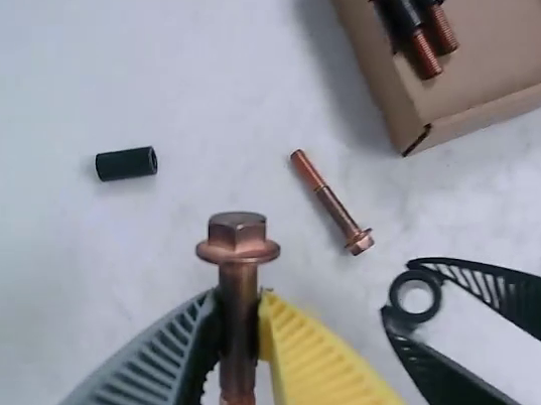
closer one (the held bolt at 237,248, the loose bolt at 330,201) - The held bolt.
gripper opening for the loose sleeve at 127,163 - 1.7 centimetres.
viewer distance to the loose sleeve at 127,163 - 26.7 centimetres.
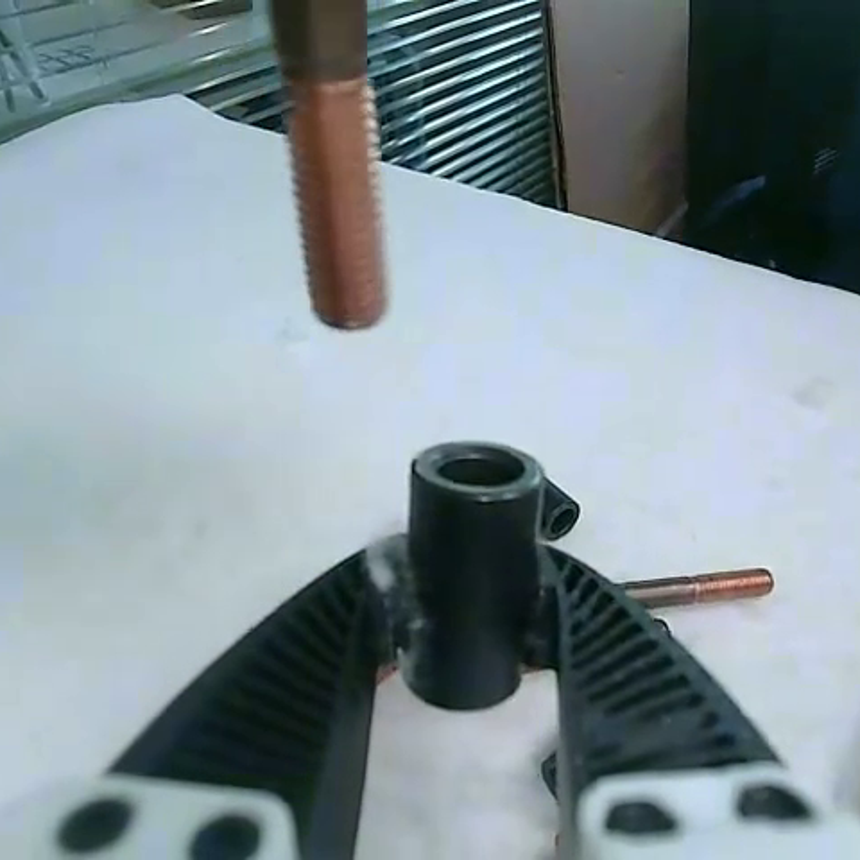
gripper opening for the sleeve at 477,540 - 1.9 centimetres.
viewer distance to the sleeve at 477,540 - 11.0 centimetres.
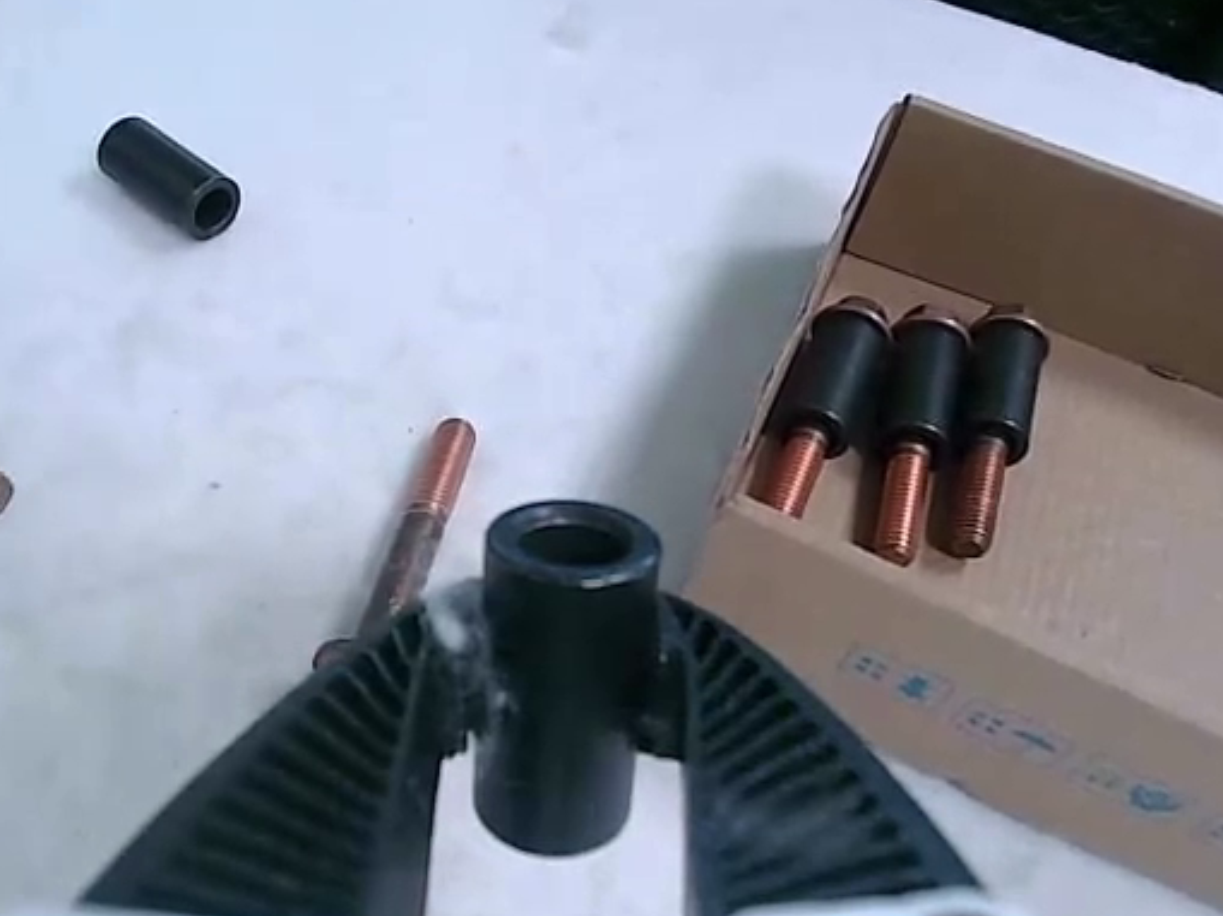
gripper opening for the black sleeve at 570,705 - 1.9 centimetres.
viewer distance to the black sleeve at 570,705 - 12.1 centimetres.
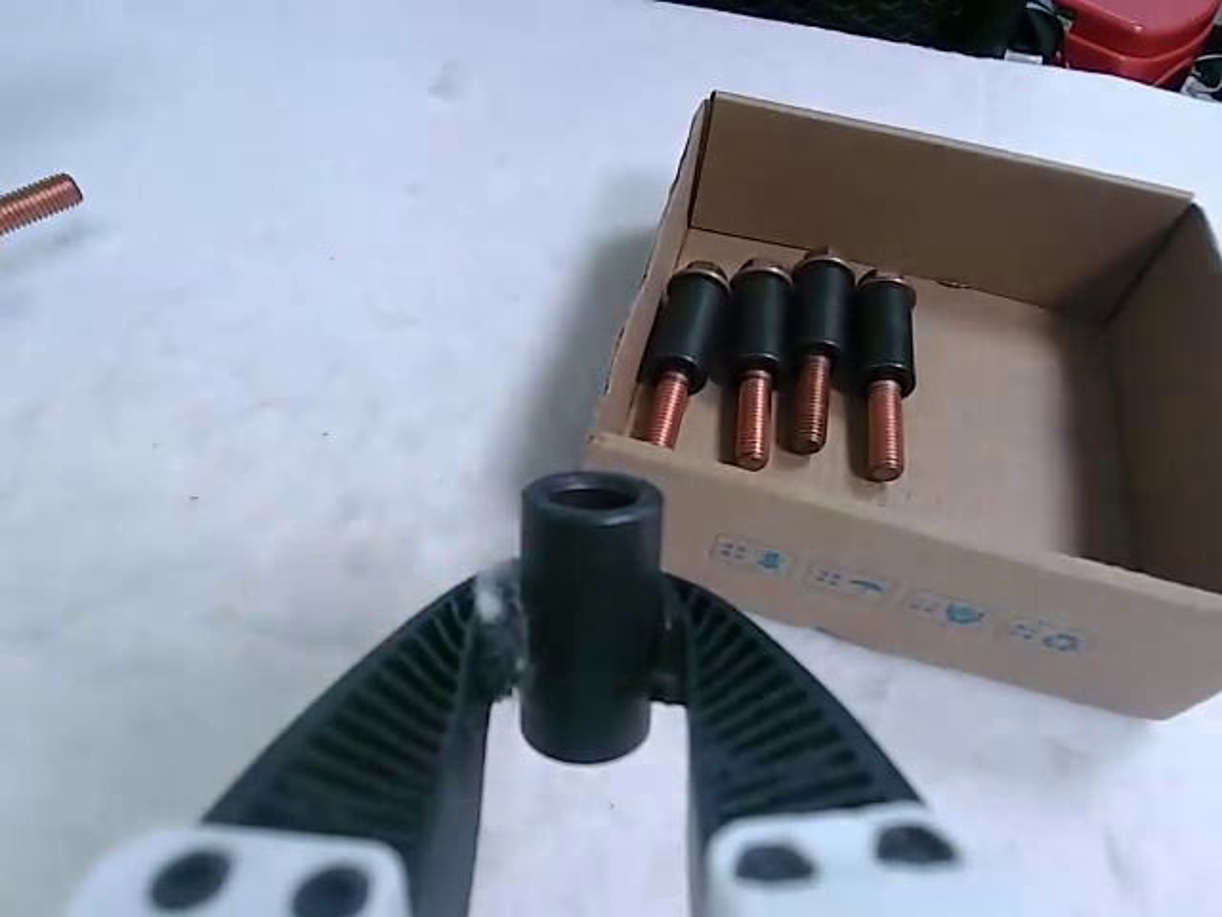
viewer distance to the sleeve at 590,610 - 11.7 centimetres.
